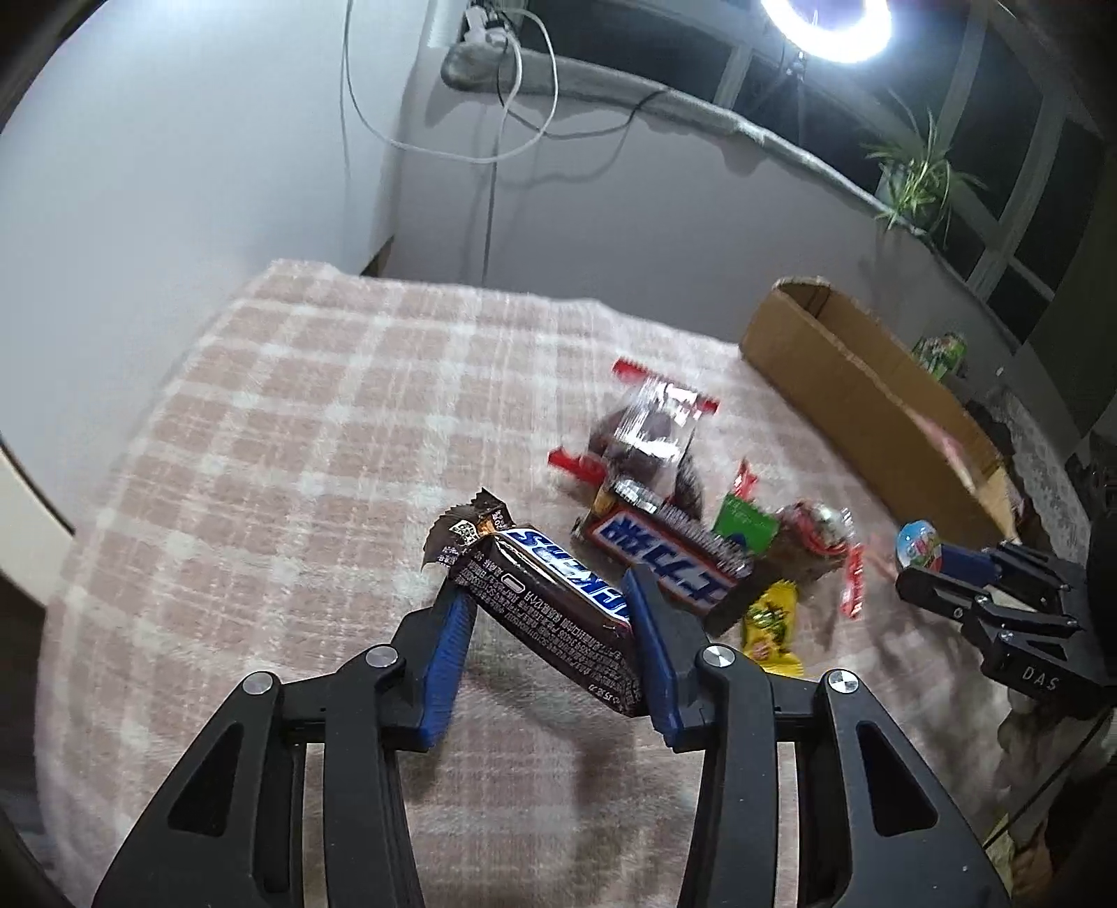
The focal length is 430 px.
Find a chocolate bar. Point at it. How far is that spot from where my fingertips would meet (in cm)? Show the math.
Where the fingertips would meet: pixel (550, 576), depth ≈ 13.1 cm
Chocolate bar: pixel (564, 612), depth ≈ 9.5 cm
Ahead = object depth − fingertip depth = 9.5 − 13.1 = -3.6 cm
Right of the fingertips ≈ 0.3 cm
Down from the fingertips ≈ -0.1 cm
Distance = √(ahead² + right² + down²) = √((-3.6)² + 0.3² + (-0.1)²) = 3.6 cm
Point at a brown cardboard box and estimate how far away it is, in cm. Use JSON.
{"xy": [836, 364], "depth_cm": 22.9}
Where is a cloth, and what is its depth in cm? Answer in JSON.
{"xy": [257, 531], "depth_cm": 13.2}
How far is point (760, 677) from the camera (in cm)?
6.6
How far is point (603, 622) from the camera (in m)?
0.093
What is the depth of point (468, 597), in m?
0.103
